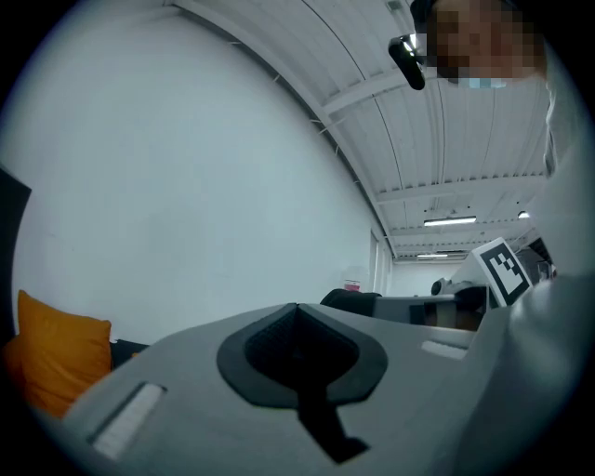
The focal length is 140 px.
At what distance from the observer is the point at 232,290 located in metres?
0.654

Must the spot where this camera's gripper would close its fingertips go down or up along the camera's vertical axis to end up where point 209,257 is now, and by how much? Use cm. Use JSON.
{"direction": "down", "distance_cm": 5.0}

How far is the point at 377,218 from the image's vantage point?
3.185 m

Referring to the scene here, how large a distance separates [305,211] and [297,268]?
0.461m

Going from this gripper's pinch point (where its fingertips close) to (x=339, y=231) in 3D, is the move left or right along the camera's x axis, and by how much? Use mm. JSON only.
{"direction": "right", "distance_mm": 487}

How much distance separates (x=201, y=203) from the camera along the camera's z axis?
0.576 m

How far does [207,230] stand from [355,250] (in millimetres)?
1838

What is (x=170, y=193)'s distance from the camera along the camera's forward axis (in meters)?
0.471

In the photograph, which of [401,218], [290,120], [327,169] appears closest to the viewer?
[290,120]

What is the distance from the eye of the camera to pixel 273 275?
0.856 meters

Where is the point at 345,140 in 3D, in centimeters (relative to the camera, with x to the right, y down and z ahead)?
(59.5, -116.7, 149.4)

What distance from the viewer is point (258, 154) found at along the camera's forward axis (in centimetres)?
83.7

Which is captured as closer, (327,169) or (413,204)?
(327,169)

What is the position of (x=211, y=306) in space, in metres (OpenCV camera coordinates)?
(-0.406, 0.338, 0.563)

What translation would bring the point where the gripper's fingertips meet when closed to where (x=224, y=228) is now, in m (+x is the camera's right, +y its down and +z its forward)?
(-0.372, -0.088, 0.547)

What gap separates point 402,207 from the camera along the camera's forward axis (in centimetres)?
267.0

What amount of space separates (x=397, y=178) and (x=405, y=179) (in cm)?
16.6

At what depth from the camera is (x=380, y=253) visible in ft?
12.377

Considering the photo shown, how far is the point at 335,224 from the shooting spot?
4.983ft

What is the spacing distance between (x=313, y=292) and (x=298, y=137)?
56.10 inches

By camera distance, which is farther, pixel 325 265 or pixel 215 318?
pixel 325 265

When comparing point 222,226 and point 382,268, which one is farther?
point 382,268

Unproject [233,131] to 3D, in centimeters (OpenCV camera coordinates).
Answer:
(-38.6, -63.4, 69.9)

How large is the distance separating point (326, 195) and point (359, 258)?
116.1 centimetres

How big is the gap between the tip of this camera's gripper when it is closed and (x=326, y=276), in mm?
1279

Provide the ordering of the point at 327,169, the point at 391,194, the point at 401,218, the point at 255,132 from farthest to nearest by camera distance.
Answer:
1. the point at 401,218
2. the point at 391,194
3. the point at 327,169
4. the point at 255,132

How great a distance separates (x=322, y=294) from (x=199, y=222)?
1.128 m
